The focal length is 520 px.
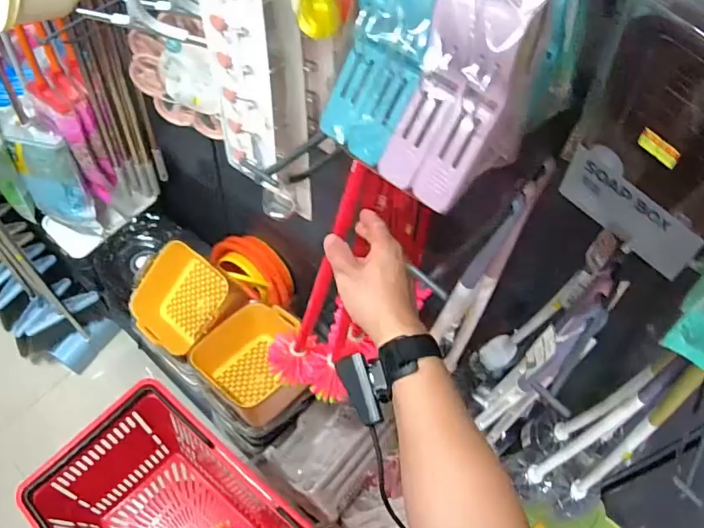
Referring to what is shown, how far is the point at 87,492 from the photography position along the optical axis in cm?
78.5

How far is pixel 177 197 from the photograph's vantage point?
1.418 metres

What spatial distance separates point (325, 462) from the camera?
1.080 m

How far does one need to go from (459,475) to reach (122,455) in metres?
0.694

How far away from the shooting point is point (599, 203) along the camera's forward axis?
0.290 meters

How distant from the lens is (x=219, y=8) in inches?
16.45

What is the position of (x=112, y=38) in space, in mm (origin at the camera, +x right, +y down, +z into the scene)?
(-448, -457, 882)

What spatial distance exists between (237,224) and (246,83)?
1015 millimetres

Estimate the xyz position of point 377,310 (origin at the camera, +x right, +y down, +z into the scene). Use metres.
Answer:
(0.024, 0.042, 0.480)

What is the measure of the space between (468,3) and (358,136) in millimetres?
115

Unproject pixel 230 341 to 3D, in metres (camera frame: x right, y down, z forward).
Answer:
(-0.278, 0.180, 1.174)

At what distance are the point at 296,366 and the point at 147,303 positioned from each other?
55.5 centimetres

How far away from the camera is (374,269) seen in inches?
19.74

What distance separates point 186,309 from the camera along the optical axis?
1.243 meters

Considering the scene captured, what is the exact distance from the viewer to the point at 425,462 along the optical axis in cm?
38.4

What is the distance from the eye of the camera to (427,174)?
30.5 cm
